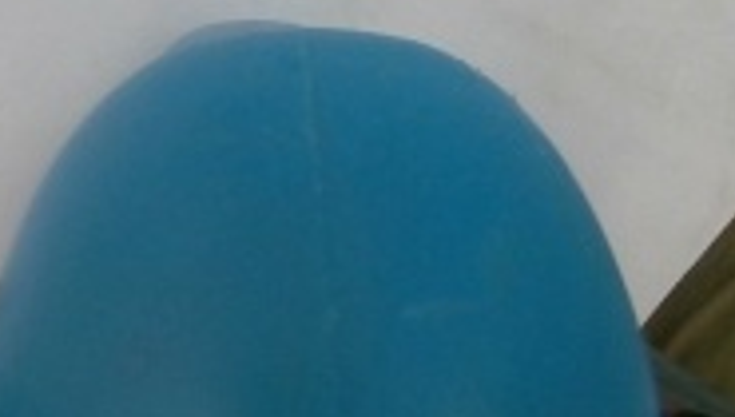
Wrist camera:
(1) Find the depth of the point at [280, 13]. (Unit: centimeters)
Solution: About 20.8 cm.
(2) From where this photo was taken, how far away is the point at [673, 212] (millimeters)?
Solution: About 232 mm.
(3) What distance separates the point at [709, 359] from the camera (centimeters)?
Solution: About 38.3 cm.
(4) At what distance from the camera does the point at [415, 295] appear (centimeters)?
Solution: About 7.5 cm.
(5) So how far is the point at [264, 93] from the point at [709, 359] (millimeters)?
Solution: About 339 mm.
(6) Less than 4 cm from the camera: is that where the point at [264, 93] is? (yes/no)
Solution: No.
